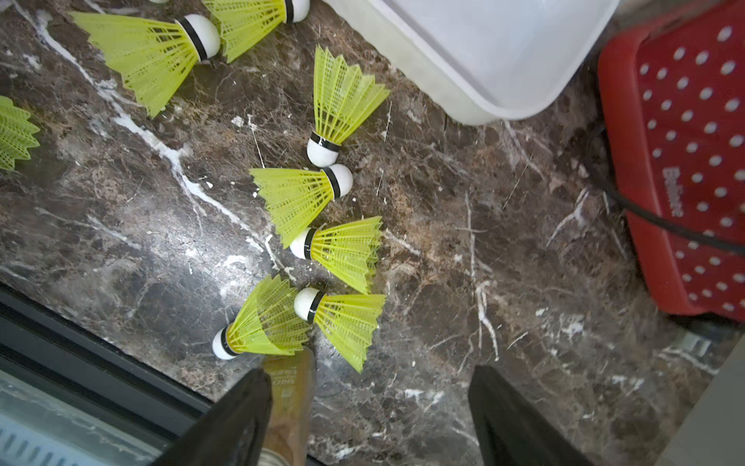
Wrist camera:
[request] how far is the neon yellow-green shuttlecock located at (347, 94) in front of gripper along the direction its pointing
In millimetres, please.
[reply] 150 millimetres
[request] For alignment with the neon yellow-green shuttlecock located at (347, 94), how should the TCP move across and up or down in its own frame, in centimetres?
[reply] left 1.9 centimetres and up 8.6 centimetres
